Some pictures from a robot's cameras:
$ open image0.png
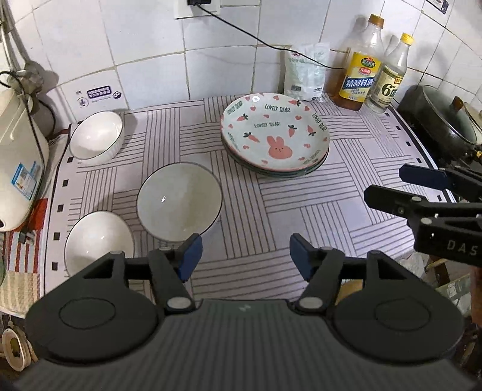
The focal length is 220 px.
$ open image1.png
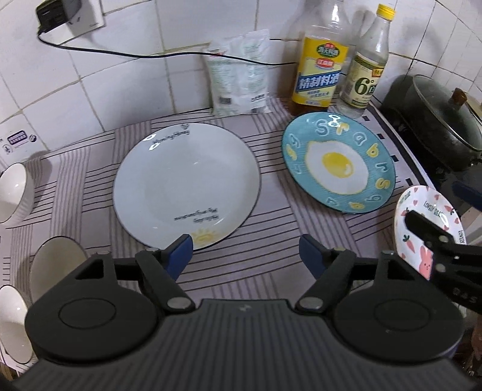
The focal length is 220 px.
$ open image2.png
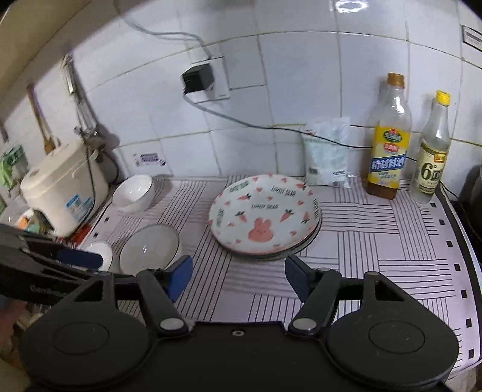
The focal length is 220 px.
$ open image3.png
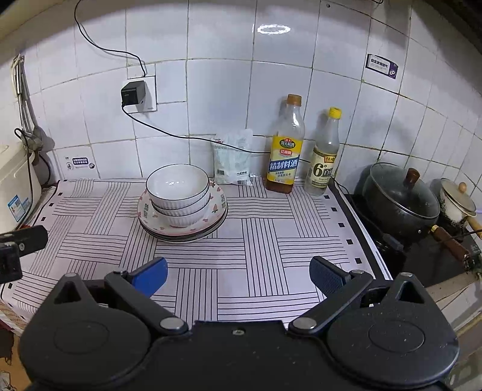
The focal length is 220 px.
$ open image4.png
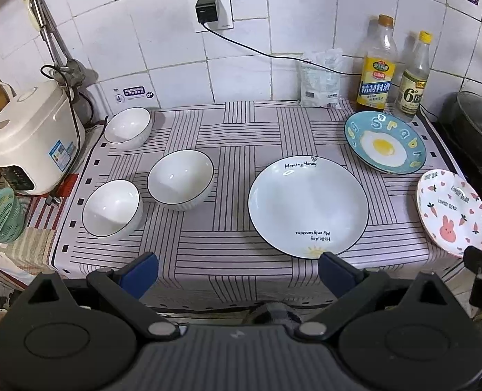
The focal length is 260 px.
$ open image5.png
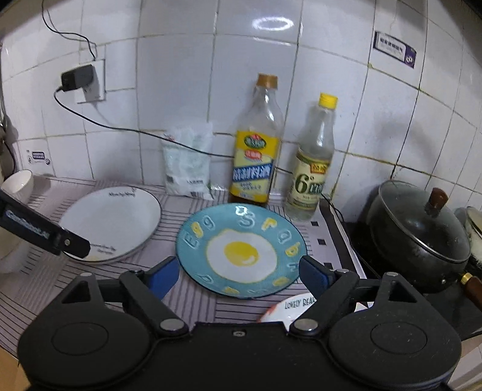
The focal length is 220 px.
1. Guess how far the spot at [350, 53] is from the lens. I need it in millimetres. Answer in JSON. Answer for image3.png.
{"estimate_mm": 412}
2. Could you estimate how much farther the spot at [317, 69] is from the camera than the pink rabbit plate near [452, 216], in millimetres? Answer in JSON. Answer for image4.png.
{"estimate_mm": 114}
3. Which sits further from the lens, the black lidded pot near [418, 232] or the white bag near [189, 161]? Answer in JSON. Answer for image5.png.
{"estimate": "white bag"}
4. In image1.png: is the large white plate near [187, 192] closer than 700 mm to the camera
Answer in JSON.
{"estimate": true}
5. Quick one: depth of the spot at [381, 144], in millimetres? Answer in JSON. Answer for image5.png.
{"estimate_mm": 437}
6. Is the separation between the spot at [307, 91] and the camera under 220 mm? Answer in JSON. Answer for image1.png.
{"estimate": false}
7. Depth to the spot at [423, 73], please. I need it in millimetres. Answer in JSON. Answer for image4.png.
{"estimate_mm": 441}
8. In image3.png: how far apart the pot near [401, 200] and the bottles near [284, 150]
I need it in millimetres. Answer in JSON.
{"estimate_mm": 321}
